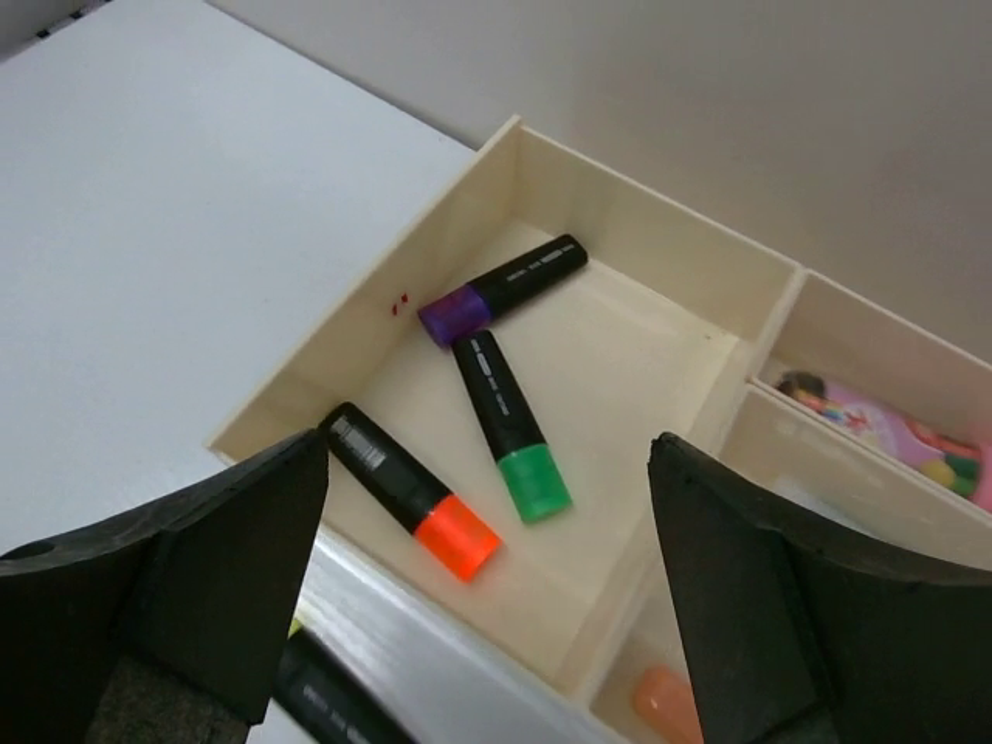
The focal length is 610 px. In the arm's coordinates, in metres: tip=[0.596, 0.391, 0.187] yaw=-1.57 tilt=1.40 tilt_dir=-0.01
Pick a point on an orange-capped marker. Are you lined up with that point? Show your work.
Orange-capped marker: at (394, 476)
Where the gripper would land, going straight down: (476, 569)
Offset right in the picture: about -0.040 m
Offset up in the picture: about 0.040 m
Picture right, in the arm's axes = (cos(yaw), sin(yaw)) = (cos(-1.57), sin(-1.57)) = (0.001, -1.000)
Picture up, in the arm's axes = (-sin(yaw), cos(yaw)) = (1.000, 0.001)
Move = offset right * picture right + offset up * picture up = -0.040 * (0.001, -1.000) + 0.040 * (1.000, 0.001) = (0.040, 0.040) m
Target = tip + move = (0.596, 0.391) + (0.040, 0.040) = (0.636, 0.431) m
Length of the move = sqrt(0.040^2 + 0.040^2) = 0.057 m
Lined up (within 0.02 m)? 0.057 >= 0.02, so no
